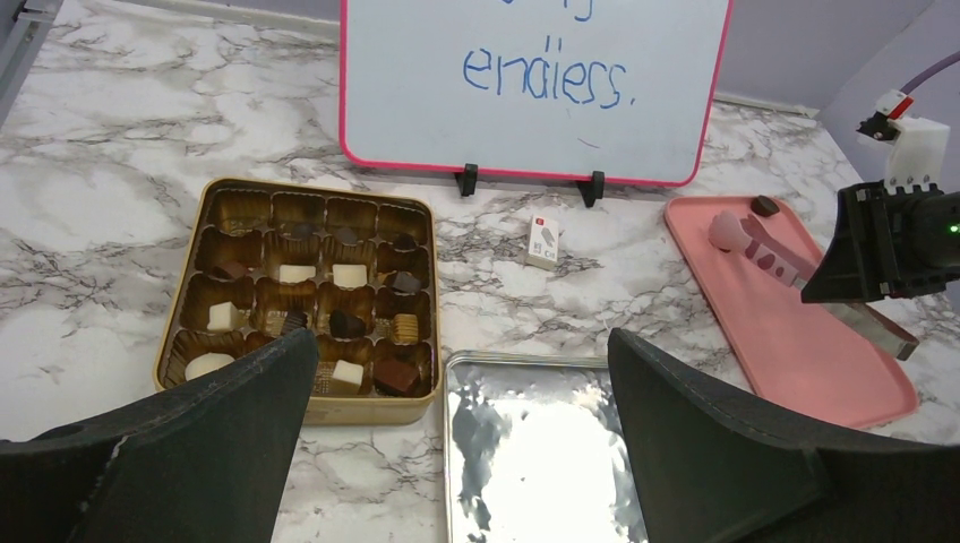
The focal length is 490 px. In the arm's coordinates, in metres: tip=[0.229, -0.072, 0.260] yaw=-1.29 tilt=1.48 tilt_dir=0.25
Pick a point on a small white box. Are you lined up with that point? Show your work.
Small white box: at (545, 226)
Spot straight below the gripper: (375, 496)
Error right in the image: about 0.143 m
Error up in the image: about 0.264 m
Image right, in the arm's axes = (cos(yaw), sin(yaw)) = (cos(-1.29), sin(-1.29)) = (0.277, -0.961)
Image up, in the arm's axes = (-sin(yaw), cos(yaw)) = (0.961, 0.277)
Move = error right * image right + error up * image up = 0.143 * (0.277, -0.961) + 0.264 * (0.961, 0.277) = (0.293, -0.064) m
Goal = tip + move = (0.229, -0.072) + (0.293, -0.064) = (0.522, -0.136) m
Length of the move = sqrt(0.293^2 + (-0.064)^2) = 0.300 m
Lined up (within 0.02 m)? 0.300 >= 0.02, so no
